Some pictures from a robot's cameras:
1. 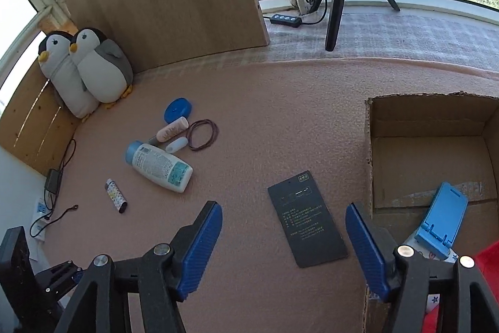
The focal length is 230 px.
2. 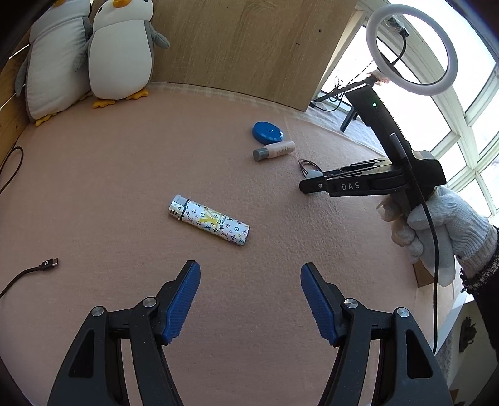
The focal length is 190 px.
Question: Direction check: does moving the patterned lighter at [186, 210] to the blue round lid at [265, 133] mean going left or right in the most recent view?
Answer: right

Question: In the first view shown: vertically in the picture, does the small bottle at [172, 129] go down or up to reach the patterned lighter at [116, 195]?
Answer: down

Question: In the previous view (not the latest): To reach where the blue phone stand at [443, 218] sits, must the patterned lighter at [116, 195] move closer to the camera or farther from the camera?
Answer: closer

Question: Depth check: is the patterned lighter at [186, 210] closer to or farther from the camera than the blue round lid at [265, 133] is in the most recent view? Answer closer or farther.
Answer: closer

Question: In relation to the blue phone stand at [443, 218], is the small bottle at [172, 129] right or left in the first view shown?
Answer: left

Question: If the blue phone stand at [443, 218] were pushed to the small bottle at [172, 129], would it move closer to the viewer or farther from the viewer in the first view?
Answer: farther

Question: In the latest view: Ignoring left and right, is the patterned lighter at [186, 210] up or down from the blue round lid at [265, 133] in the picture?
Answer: down

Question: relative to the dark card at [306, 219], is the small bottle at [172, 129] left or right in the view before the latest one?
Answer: left

